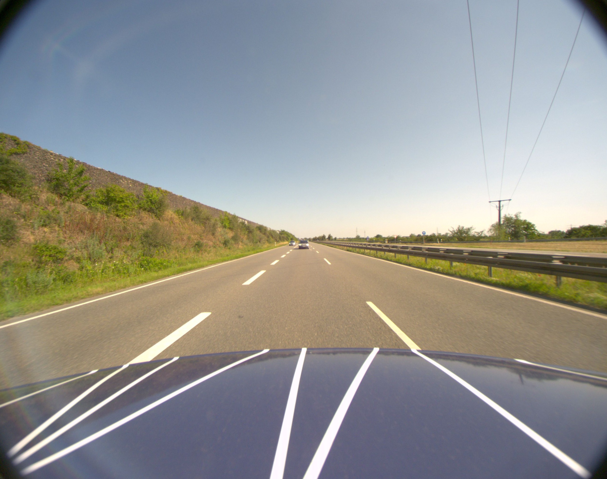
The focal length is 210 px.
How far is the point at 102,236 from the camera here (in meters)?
12.0

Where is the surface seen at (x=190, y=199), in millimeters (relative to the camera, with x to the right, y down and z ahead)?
(-15058, -5552, 28026)

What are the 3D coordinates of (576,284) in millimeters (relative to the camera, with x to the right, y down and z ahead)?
(6175, 982, 4844)

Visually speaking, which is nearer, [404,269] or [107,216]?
[404,269]

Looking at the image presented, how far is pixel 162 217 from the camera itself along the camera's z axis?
63.7ft

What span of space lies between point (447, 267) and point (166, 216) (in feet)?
70.6

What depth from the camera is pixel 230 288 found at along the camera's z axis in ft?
25.7

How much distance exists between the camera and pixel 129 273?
11080 mm

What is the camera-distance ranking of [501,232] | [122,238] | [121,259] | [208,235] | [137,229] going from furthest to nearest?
[501,232], [208,235], [137,229], [122,238], [121,259]

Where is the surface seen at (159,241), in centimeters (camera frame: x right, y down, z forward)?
(-1066, -1, 1563)

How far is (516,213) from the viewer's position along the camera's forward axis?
173ft

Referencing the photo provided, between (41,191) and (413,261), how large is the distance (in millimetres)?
21809

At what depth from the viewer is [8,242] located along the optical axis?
327 inches

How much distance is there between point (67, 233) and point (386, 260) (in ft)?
61.0

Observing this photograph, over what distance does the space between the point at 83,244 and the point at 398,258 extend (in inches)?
733

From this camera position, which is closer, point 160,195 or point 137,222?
point 137,222

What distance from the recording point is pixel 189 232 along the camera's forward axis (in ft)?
72.1

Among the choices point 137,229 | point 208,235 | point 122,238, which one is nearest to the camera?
point 122,238

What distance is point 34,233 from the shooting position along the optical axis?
370 inches

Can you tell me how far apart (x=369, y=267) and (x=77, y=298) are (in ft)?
38.6

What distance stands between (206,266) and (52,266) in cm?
684

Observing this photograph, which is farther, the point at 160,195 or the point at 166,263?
the point at 160,195

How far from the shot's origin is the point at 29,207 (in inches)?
402
